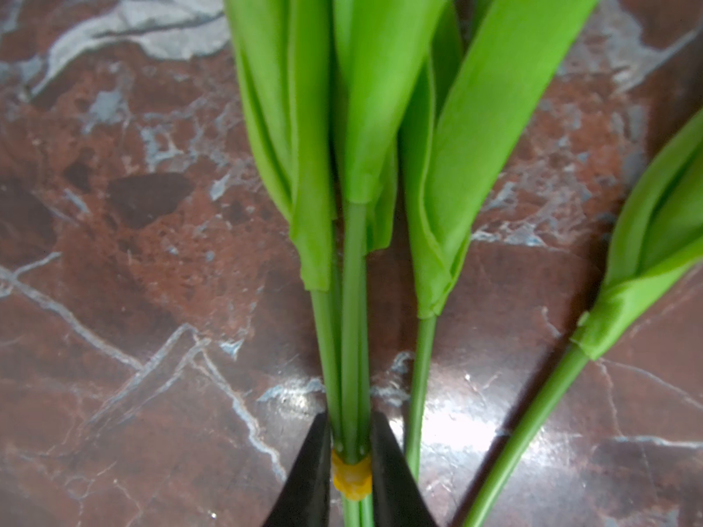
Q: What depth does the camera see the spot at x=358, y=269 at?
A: It's 7.7 centimeters away.
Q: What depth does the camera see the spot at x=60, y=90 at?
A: It's 8.5 centimeters away.
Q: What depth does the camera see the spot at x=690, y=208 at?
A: It's 6.8 centimeters away.
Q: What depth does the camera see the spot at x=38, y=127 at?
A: It's 8.8 centimeters away.
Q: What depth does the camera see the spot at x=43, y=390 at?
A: It's 10.7 centimeters away.
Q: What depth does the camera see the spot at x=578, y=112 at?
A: It's 7.7 centimeters away.
